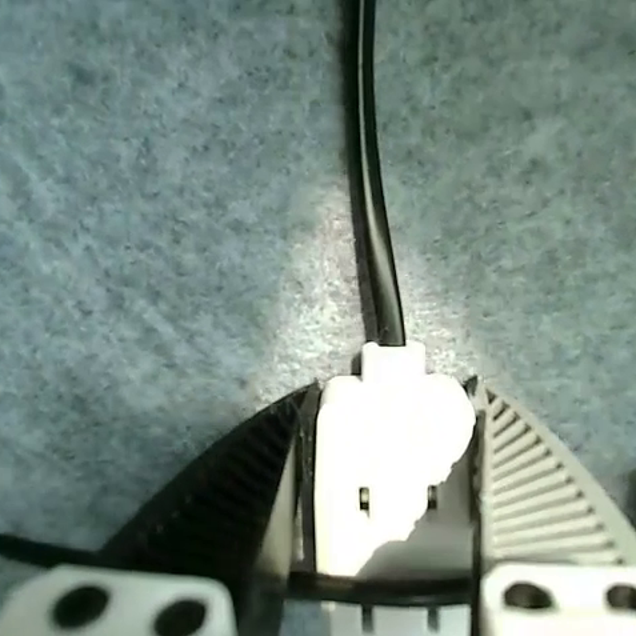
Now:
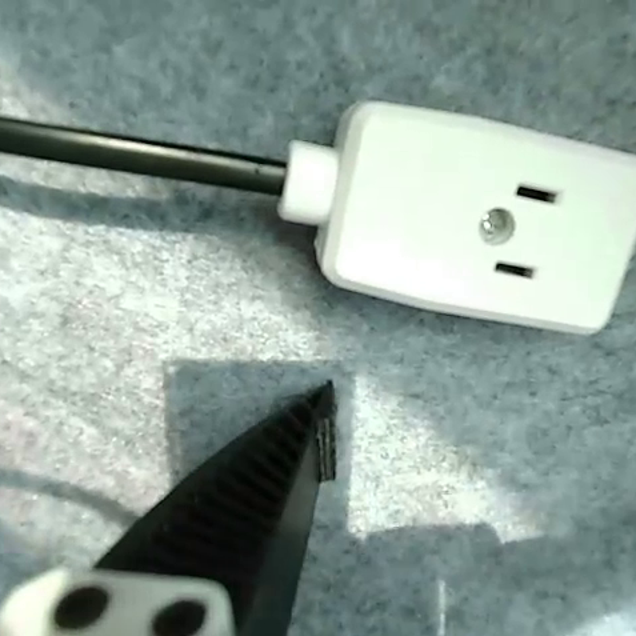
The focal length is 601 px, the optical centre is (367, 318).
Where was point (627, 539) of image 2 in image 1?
out of view
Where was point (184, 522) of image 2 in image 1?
on the gripper
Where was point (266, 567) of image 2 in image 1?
on the gripper
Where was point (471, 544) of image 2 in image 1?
out of view
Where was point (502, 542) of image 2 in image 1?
out of view
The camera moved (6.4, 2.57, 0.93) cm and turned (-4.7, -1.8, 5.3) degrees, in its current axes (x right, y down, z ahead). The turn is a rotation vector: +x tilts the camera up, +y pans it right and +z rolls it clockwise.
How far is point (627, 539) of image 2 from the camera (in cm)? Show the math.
Match in image 1: out of view, so can't triangulate
Estimated depth ≈ 13.6 cm
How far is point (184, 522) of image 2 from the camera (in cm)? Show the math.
Match in image 1: it moves with the camera, so can't triangulate
Estimated depth ≈ 9.0 cm
